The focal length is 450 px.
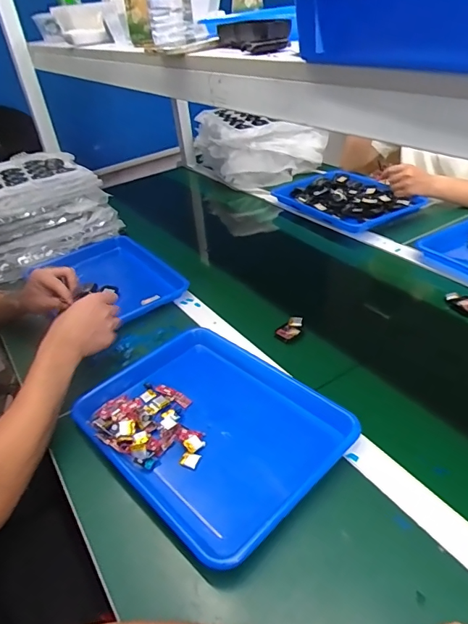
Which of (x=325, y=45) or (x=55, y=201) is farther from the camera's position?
(x=55, y=201)

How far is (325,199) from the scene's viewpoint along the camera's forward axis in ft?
3.492

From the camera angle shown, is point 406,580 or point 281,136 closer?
point 406,580

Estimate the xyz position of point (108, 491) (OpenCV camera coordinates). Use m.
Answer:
(-0.149, 0.213, 0.535)

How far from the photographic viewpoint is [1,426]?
536 mm

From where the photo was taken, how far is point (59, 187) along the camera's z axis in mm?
967

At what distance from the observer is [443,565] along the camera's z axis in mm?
442

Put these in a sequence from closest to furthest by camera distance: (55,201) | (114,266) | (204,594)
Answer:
(204,594) → (55,201) → (114,266)

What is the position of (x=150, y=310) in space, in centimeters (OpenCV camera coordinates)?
(-15.4, -0.2, 83.1)

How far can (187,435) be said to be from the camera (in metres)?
0.577

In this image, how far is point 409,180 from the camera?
3.359ft

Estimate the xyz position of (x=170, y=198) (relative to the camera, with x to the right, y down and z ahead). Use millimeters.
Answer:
(-212, -379, 1504)

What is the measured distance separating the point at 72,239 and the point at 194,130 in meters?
0.613

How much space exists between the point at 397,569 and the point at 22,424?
446 millimetres

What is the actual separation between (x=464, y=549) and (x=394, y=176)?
2.634 ft

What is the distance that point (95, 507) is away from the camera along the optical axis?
0.534 metres

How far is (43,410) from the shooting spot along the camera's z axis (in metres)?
0.568

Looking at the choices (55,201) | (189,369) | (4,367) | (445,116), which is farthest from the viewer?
(4,367)

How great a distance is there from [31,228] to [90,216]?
13.1 centimetres

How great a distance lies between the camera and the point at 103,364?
0.738 meters

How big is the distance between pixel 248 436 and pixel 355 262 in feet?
1.844

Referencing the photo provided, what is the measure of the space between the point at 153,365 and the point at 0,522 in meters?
0.280

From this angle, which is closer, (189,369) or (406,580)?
(406,580)
